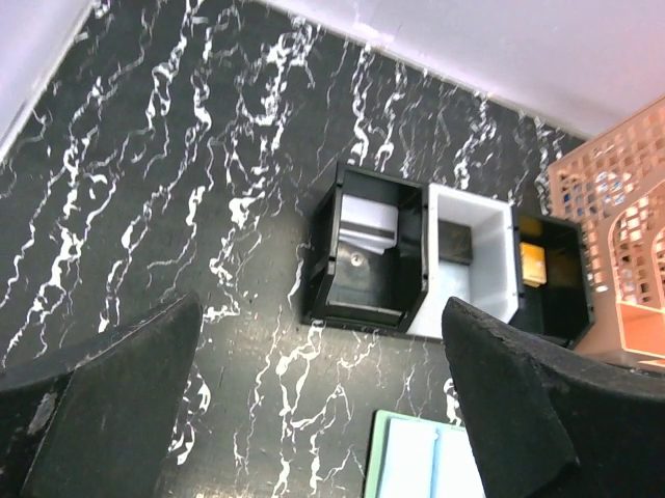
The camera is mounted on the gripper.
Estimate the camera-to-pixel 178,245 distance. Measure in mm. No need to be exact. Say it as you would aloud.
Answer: Four hundred sixty-six millimetres
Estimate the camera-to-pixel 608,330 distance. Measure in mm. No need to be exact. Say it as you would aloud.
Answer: Five hundred twenty-two millimetres
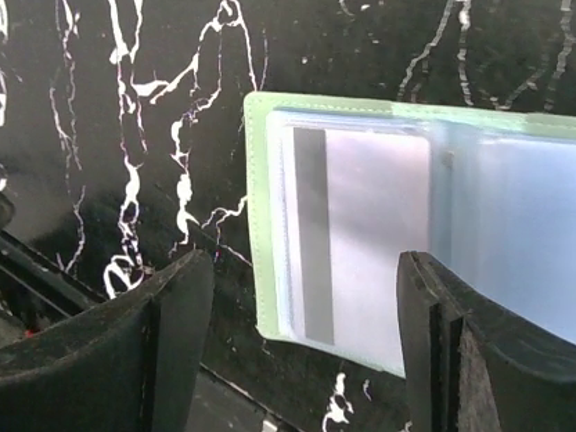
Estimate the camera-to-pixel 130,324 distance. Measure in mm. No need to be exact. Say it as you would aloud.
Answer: Ninety-three millimetres
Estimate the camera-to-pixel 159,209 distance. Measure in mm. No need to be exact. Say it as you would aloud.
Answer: Two hundred sixty millimetres
